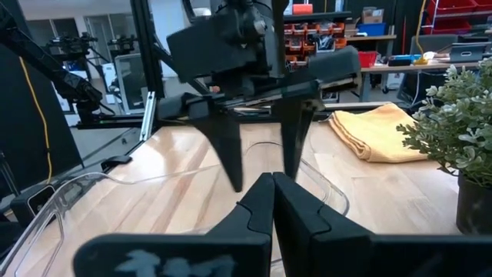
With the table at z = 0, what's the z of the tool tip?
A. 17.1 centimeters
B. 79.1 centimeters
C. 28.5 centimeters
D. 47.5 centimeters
A.
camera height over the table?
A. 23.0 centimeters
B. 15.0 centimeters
A.
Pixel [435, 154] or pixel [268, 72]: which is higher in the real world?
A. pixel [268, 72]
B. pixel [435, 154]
A.
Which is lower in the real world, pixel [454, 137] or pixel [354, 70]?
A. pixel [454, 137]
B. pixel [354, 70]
A.
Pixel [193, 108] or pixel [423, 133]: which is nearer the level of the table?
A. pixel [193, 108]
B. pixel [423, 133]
B.
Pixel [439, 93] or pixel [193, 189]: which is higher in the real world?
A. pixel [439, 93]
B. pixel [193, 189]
A.
